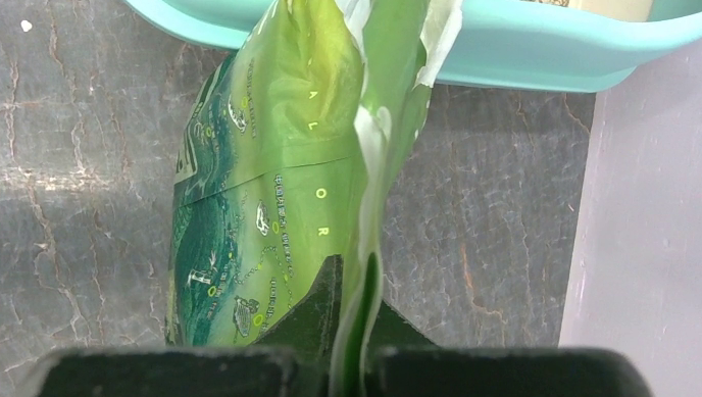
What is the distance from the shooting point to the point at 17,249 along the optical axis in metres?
0.33

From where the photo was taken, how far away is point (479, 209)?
0.48 metres

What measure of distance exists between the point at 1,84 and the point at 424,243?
1.236 ft

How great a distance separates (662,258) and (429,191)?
0.26 m

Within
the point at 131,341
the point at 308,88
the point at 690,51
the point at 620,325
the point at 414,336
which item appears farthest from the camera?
the point at 620,325

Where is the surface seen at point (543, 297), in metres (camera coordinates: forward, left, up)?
(0.532, -0.235, -0.121)

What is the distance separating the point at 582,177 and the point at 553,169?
0.05 m

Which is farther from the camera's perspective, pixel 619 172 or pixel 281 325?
pixel 619 172

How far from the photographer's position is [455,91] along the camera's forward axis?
0.44m

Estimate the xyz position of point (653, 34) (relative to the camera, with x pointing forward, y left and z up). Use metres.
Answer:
(0.308, -0.211, 0.114)

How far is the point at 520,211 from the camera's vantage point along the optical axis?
0.50m

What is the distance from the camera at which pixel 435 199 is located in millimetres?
454

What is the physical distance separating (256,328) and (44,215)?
24.9 centimetres

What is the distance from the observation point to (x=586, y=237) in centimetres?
53.5

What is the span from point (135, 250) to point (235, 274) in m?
0.21

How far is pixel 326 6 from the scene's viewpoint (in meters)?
0.16

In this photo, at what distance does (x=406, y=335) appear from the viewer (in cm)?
8.3

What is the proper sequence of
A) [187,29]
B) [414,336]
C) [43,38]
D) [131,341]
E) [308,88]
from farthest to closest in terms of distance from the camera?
[131,341] → [43,38] → [187,29] → [308,88] → [414,336]

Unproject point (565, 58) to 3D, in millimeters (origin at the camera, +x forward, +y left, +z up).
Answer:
(325, -157, 102)

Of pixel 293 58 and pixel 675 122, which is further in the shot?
pixel 675 122

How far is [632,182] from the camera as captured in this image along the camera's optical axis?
487 millimetres

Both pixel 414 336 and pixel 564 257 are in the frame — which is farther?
pixel 564 257

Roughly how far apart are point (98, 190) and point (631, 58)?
42.0 cm
